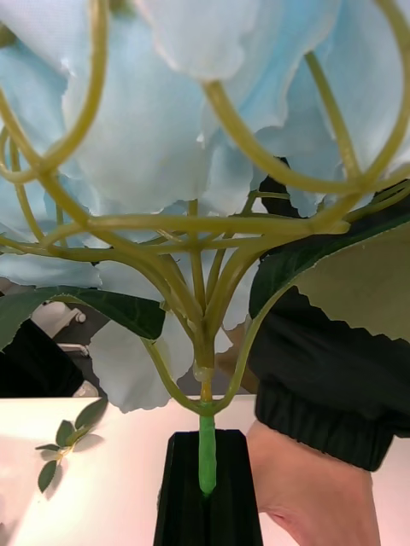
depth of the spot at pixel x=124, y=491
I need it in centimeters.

~43 centimeters.

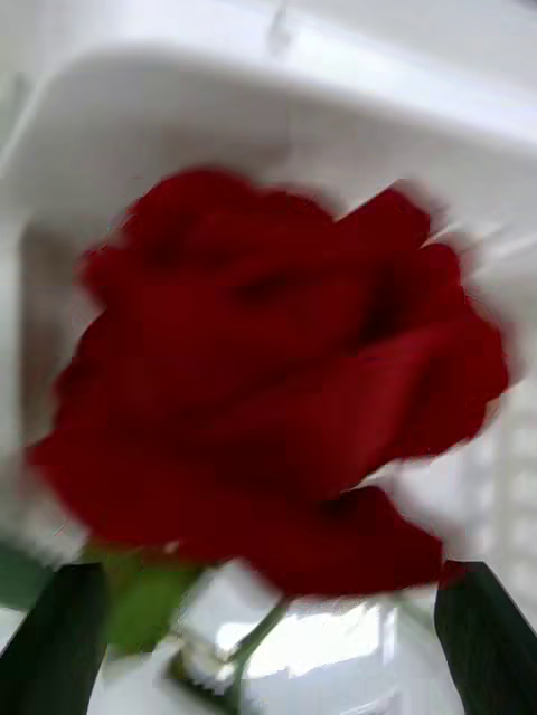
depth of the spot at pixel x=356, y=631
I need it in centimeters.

~22 centimeters.

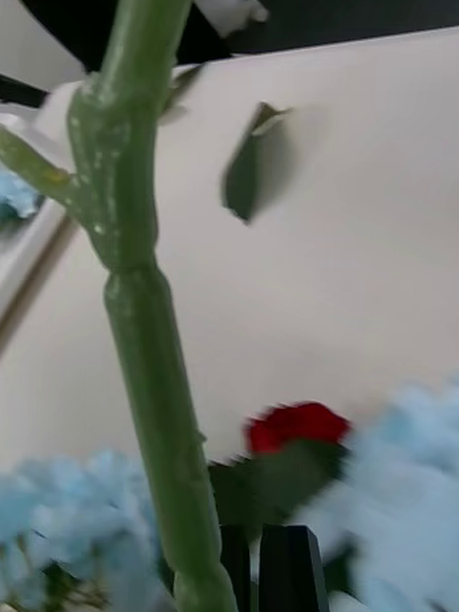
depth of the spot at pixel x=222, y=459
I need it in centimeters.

~33 centimeters.

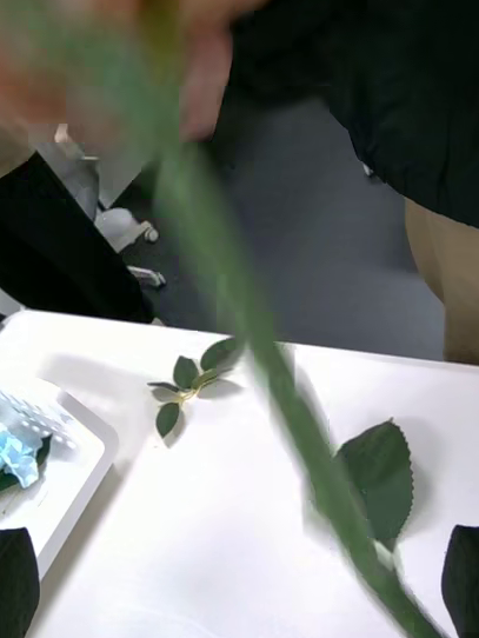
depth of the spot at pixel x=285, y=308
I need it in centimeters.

~162 centimeters.

